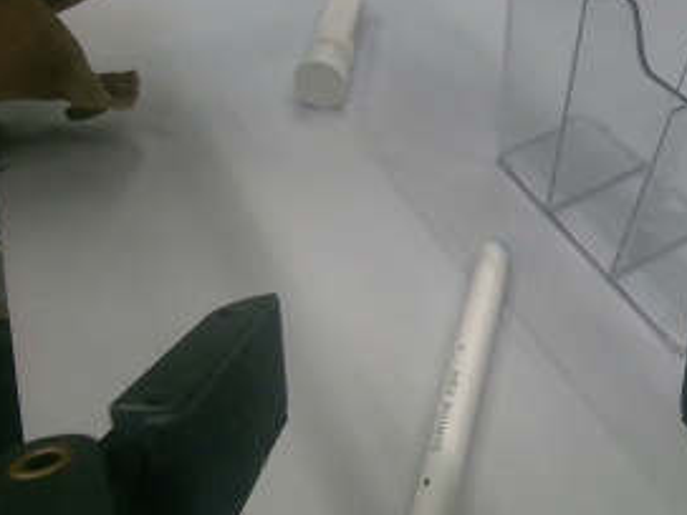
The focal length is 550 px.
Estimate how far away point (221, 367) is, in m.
0.075
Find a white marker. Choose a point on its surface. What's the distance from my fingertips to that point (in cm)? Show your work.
Where the fingertips would meet: pixel (467, 324), depth ≈ 11.2 cm
White marker: pixel (322, 76), depth ≈ 27.3 cm
Ahead = object depth - fingertip depth = 27.3 - 11.2 = 16.1 cm
Right of the fingertips ≈ -6.0 cm
Down from the fingertips ≈ -11.4 cm
Total distance = √(ahead² + right² + down²) = √(16.1² + (-6.0)² + (-11.4)²) = 20.6 cm
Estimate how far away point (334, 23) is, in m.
0.293
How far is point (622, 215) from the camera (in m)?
0.190
